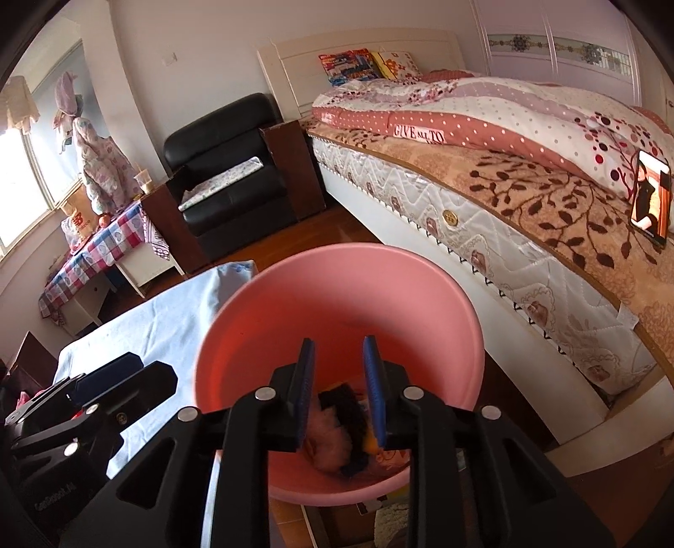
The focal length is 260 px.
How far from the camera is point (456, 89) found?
1.621 ft

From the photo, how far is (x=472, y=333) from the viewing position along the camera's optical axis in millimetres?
151

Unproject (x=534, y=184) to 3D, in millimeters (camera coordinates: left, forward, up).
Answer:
(-296, 290, 142)

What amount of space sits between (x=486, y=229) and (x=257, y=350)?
0.401 metres

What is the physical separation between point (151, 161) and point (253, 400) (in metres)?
2.033

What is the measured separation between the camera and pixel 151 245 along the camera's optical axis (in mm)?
1146

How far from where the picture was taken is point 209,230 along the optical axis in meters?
1.218

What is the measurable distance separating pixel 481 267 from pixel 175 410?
52.7cm

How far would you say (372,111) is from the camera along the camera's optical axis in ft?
2.259

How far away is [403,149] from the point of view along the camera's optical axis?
1.744 ft

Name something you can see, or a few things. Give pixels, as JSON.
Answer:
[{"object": "window", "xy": [19, 177]}]

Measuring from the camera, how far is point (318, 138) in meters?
1.059

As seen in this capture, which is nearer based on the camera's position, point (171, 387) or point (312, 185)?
point (171, 387)

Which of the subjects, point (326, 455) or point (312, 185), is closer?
point (326, 455)

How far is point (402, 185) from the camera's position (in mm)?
608

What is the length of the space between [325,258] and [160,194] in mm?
1232

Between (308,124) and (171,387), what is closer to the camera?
(171,387)

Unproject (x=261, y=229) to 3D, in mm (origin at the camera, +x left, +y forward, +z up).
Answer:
(410, 1333, 257)
